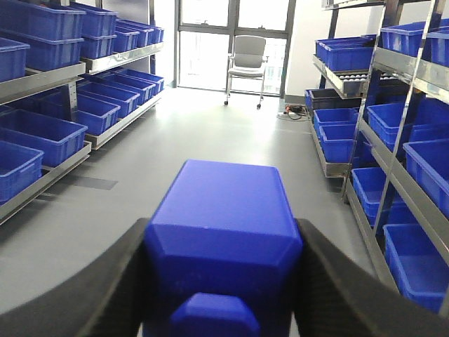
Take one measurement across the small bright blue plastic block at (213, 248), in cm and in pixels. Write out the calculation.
Physical span ≈ 4.7 cm
Endpoints: (145, 248), (302, 248)
Apparent span = 302 - 145 = 157 px
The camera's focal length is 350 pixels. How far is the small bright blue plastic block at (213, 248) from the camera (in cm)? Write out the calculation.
Depth = focal length × physical span / apparent span = 350 × 4.7 / 157 = 10.5 cm
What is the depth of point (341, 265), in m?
0.09
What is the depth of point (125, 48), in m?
2.87
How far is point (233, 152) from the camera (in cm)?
305.3
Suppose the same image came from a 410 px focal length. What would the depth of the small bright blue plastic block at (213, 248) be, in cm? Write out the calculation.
Depth = focal length × physical span / apparent span = 410 × 4.7 / 157 = 12.3 cm
